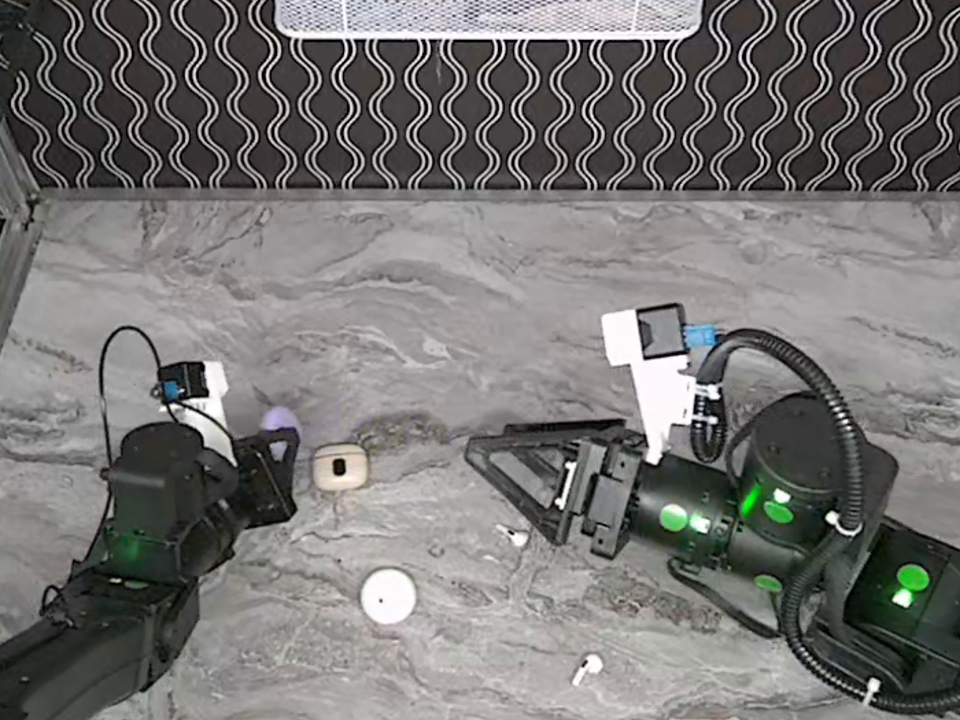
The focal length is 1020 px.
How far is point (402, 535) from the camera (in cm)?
95.9
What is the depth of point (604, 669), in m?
0.875
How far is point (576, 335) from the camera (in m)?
1.106
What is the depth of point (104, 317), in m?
1.128
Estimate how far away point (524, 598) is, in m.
0.920
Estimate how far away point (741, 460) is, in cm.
50.9
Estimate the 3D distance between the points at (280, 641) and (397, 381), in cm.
28.7
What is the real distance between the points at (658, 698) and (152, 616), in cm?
44.5
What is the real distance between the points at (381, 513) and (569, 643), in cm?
21.3
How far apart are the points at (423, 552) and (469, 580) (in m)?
0.051
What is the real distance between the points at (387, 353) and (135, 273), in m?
0.310
